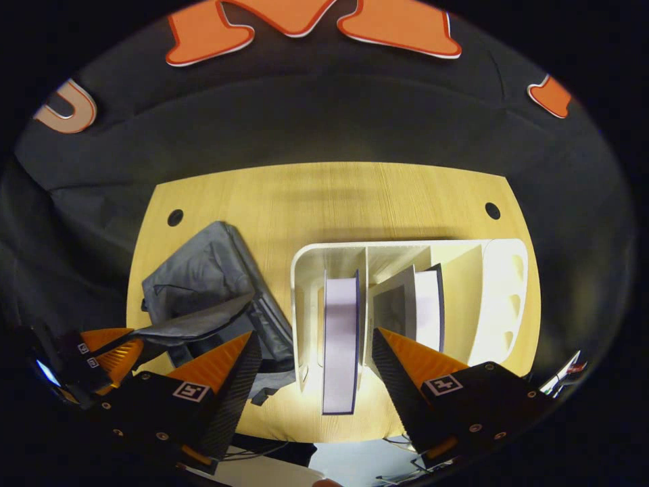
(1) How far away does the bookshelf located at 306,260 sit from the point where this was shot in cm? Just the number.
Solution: 28.1
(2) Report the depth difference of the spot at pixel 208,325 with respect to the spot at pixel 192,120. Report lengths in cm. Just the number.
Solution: -6.9
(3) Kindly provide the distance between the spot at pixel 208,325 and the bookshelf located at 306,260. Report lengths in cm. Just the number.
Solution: 15.5
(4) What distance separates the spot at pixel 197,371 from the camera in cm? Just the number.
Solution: 7.9
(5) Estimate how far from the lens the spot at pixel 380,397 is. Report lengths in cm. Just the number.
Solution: 32.3
